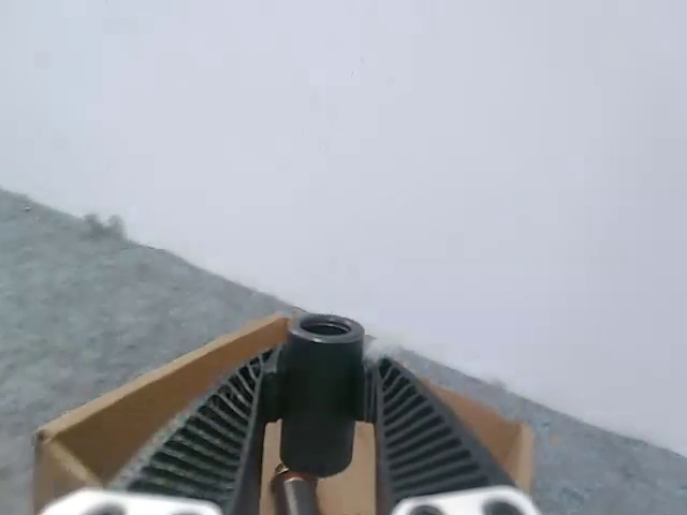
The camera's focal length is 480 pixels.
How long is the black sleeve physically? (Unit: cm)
around 3.8 cm
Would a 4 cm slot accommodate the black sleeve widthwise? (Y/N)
Y
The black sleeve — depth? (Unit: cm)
around 11.0 cm
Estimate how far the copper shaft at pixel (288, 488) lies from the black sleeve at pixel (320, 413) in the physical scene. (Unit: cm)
around 10.4 cm
